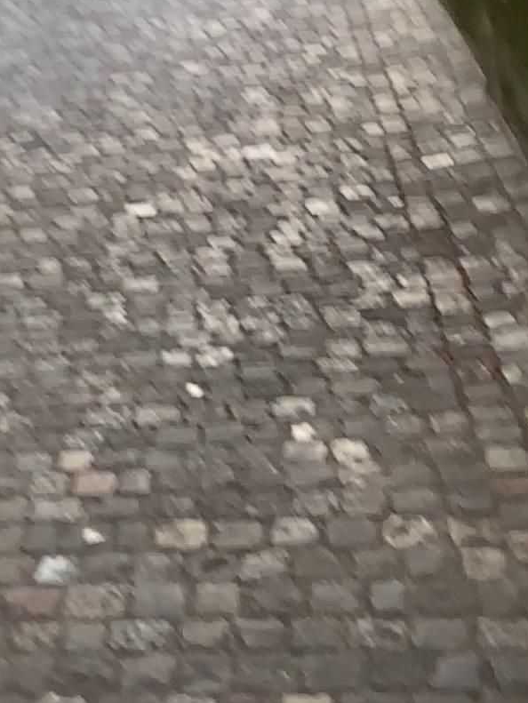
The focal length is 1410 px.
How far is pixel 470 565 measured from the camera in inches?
102

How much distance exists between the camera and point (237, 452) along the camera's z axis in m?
3.02

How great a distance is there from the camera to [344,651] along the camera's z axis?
2.39 metres

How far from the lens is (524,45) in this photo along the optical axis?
13.6 feet

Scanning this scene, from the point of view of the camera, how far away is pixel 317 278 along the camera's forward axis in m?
3.89

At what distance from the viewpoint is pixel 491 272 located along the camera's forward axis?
3.82 meters

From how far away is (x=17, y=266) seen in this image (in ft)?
13.7

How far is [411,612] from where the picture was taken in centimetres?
248
